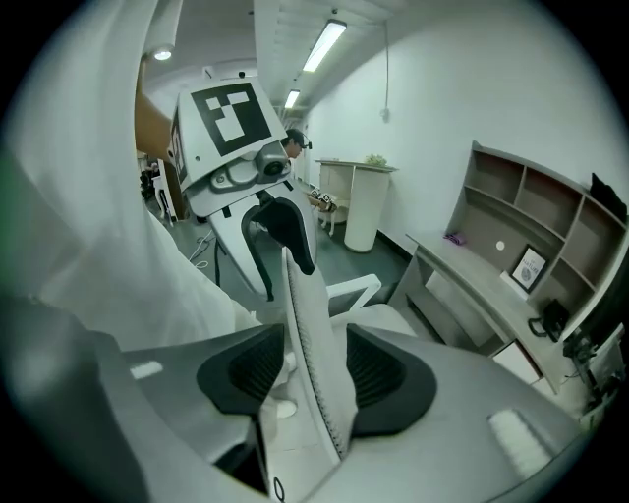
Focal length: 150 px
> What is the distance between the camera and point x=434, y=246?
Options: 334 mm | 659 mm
659 mm
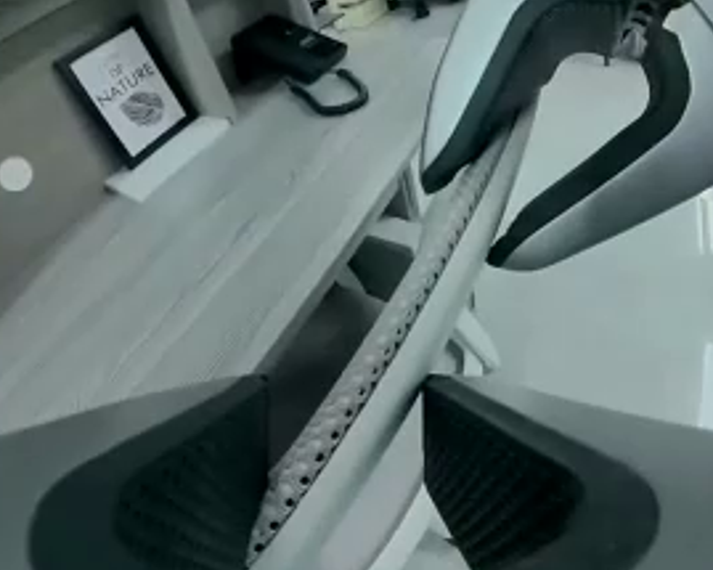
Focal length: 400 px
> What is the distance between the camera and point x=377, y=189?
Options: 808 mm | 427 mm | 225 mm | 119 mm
427 mm
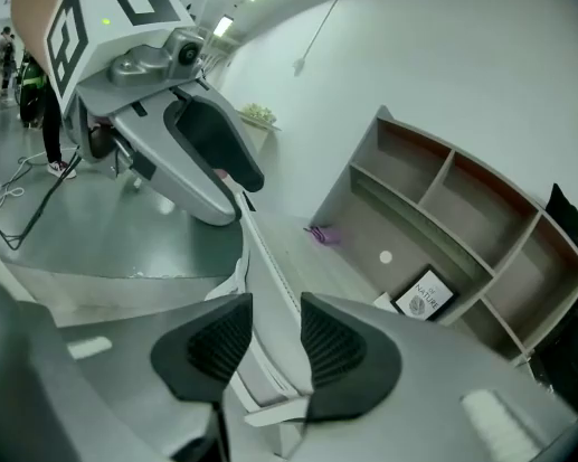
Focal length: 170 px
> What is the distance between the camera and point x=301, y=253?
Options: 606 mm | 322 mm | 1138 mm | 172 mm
606 mm
